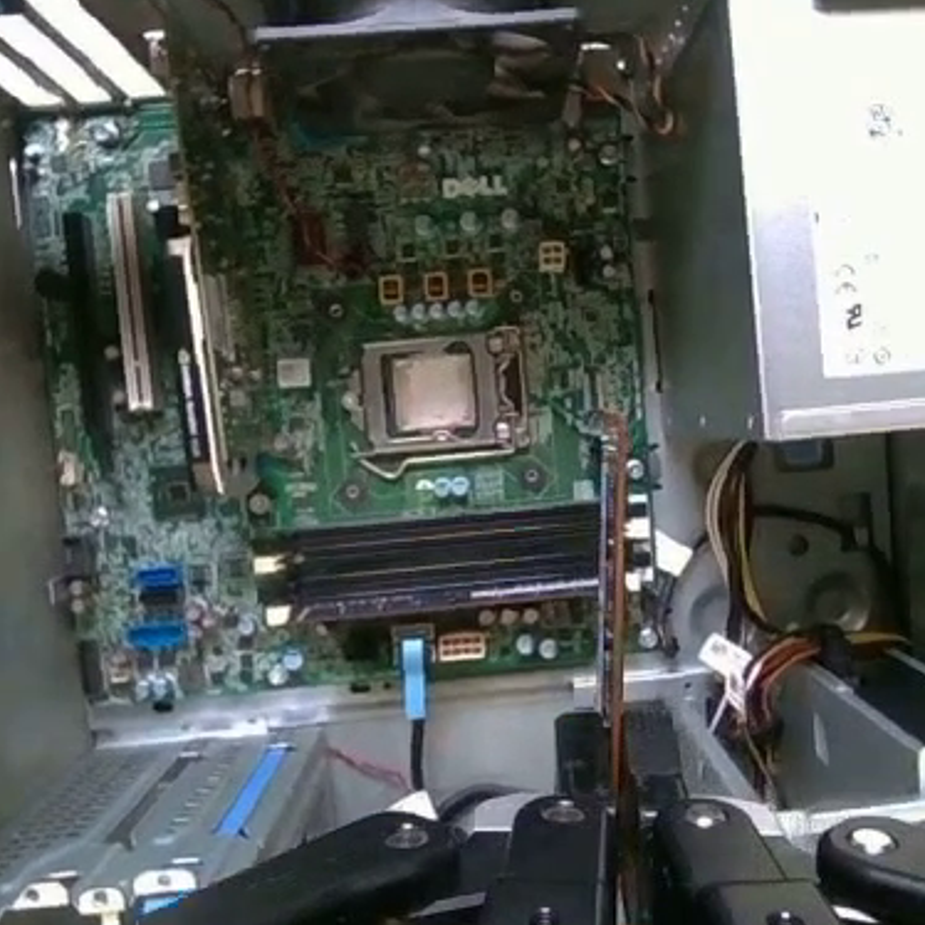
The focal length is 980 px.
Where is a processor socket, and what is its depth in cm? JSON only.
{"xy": [443, 396], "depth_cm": 40.5}
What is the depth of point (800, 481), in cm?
43.0
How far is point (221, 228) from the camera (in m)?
0.359
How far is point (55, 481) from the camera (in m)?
0.400
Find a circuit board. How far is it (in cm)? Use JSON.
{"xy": [382, 268], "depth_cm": 40.5}
